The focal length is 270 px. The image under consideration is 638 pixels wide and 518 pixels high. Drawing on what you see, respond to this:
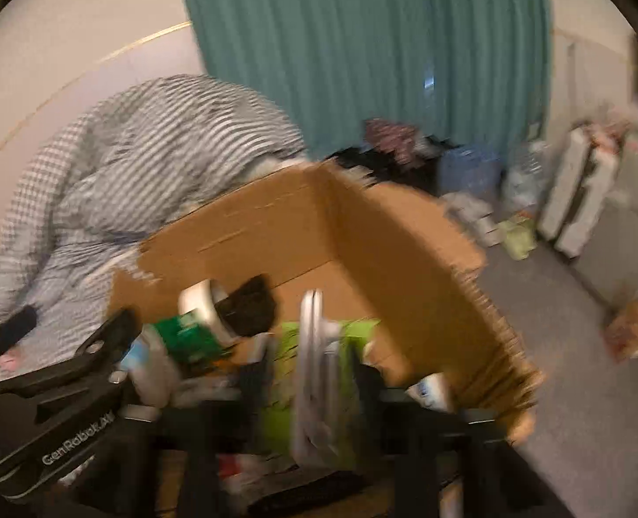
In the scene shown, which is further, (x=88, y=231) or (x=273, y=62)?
(x=273, y=62)

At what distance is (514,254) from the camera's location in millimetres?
1116

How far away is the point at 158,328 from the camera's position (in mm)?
205

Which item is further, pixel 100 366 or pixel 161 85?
pixel 161 85

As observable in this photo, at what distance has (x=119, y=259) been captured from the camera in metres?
0.517

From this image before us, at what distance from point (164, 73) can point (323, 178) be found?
1259 millimetres

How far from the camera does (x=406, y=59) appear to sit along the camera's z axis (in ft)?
4.760

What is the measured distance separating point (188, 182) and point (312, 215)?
0.339 metres

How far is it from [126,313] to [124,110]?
0.592 m

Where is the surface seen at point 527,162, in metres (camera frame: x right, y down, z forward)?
(1.110, -0.527, 1.057)

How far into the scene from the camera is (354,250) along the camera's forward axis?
28.7cm

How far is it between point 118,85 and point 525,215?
2197mm

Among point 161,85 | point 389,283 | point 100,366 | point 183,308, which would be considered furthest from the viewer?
point 161,85

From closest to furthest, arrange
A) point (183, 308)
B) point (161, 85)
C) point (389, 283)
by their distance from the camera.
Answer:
1. point (389, 283)
2. point (183, 308)
3. point (161, 85)

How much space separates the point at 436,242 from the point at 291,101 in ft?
5.131

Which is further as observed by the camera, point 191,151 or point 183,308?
point 191,151

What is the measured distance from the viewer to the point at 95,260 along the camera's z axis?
506 millimetres

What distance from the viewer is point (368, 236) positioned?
9.36 inches

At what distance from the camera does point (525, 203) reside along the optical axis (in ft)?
3.790

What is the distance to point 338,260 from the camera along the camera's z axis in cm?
35.7

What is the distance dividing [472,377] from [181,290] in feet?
1.028

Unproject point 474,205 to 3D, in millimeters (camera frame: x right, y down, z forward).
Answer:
(894, -320, 1361)

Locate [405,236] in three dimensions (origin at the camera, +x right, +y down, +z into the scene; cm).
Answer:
(6.0, -1.6, 18.0)
